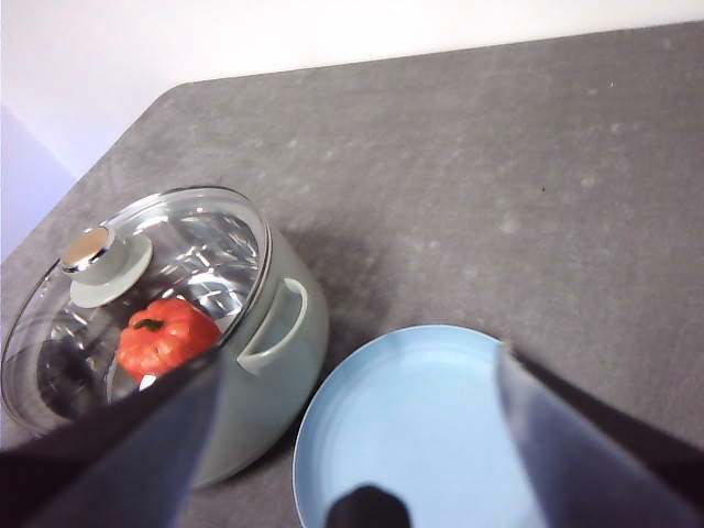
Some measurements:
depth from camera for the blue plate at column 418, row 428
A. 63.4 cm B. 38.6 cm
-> B. 38.6 cm
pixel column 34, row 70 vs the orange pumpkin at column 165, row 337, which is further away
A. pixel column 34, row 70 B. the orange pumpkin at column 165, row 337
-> A. pixel column 34, row 70
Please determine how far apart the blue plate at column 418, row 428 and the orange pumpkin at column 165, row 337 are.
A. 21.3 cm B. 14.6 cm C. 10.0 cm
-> A. 21.3 cm
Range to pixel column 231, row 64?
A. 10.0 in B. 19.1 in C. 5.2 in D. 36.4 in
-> D. 36.4 in
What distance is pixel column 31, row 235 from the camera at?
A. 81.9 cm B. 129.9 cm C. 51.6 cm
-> A. 81.9 cm
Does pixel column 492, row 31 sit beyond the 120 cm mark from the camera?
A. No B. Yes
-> A. No
